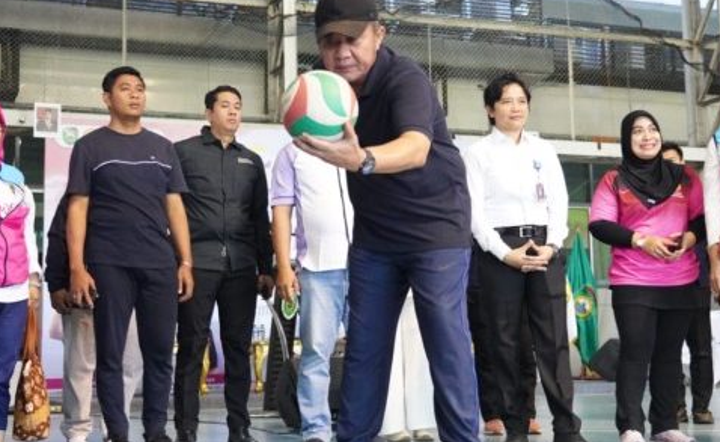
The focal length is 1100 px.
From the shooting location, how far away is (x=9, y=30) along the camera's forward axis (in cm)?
1001

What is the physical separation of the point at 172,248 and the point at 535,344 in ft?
5.14

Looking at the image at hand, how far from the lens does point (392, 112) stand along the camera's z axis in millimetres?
3161

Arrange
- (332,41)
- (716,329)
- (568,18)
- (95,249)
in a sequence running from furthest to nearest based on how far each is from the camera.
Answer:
(568,18)
(716,329)
(95,249)
(332,41)

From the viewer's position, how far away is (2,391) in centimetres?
431

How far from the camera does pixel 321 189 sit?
16.3 feet

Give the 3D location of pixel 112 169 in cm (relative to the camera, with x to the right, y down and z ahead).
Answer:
(-99, -21, 440)

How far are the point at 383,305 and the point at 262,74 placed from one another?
7748 millimetres

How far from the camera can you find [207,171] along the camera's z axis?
487 cm

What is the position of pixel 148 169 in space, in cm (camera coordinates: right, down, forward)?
(-86, -21, 446)

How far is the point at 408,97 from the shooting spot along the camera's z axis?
3.13 meters

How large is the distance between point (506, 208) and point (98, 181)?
5.57 ft

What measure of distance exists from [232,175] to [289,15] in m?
5.89

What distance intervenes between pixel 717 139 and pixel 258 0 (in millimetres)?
6991

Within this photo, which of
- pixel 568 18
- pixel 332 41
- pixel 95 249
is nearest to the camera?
pixel 332 41

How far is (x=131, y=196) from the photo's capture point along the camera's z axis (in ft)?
14.4

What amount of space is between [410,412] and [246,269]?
1117 millimetres

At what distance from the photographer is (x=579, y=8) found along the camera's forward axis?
12.2 m

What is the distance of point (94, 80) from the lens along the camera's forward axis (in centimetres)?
1023

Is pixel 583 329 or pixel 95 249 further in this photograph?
pixel 583 329

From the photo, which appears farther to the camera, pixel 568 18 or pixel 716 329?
pixel 568 18

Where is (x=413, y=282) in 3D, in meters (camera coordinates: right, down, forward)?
(0.16, 0.19, 3.34)

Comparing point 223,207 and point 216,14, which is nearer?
point 223,207
